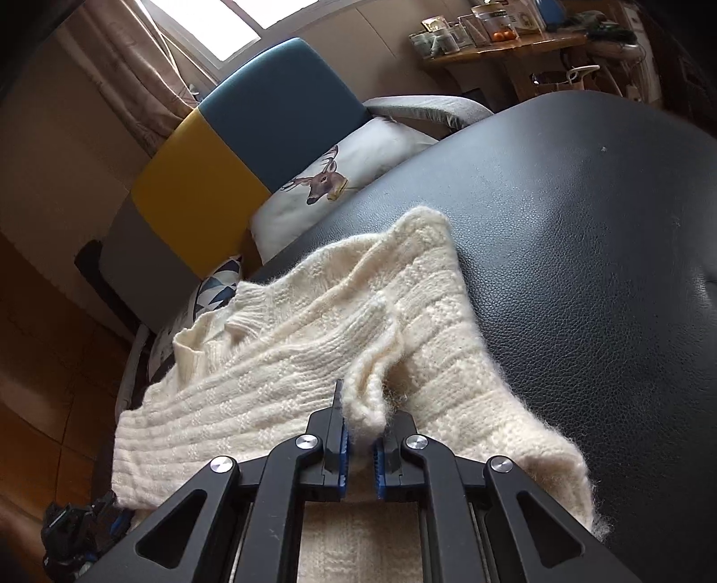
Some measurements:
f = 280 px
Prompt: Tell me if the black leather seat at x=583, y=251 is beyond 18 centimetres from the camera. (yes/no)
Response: No

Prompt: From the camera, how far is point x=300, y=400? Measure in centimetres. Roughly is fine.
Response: 13

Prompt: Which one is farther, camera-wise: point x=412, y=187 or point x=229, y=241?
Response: point x=229, y=241

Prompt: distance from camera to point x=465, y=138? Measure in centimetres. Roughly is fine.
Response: 24

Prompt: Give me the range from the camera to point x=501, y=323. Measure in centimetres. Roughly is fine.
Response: 13

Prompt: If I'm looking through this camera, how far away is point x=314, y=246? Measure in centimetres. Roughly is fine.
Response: 28

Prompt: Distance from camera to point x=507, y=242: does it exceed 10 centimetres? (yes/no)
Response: Yes

